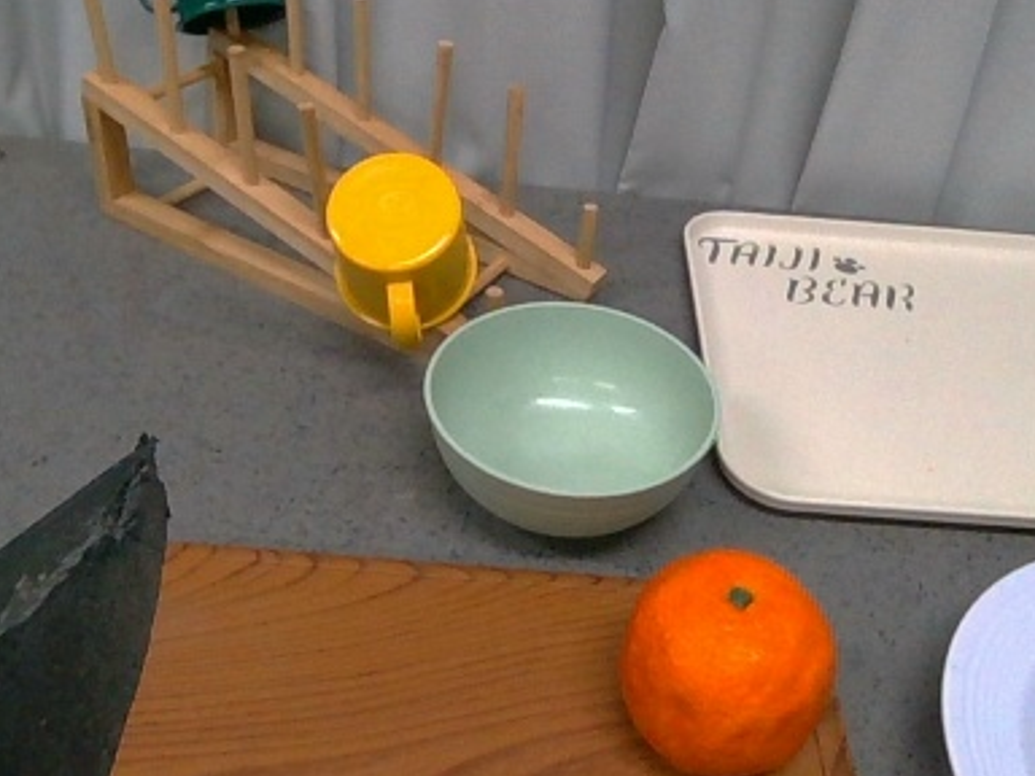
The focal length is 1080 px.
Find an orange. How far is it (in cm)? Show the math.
Location: (731, 645)
Opposite edges: (621, 664), (836, 664)
Size in the image = 836 - 621 = 215 px
True size ~ 7.4 cm
Depth = focal length * true size / size in the image = 1080 * 7.4 / 215 = 37.2 cm
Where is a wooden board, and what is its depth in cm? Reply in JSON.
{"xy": [365, 739], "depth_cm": 39.3}
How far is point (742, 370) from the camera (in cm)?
61.2
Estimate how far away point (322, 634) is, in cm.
43.1
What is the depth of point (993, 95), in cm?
71.7
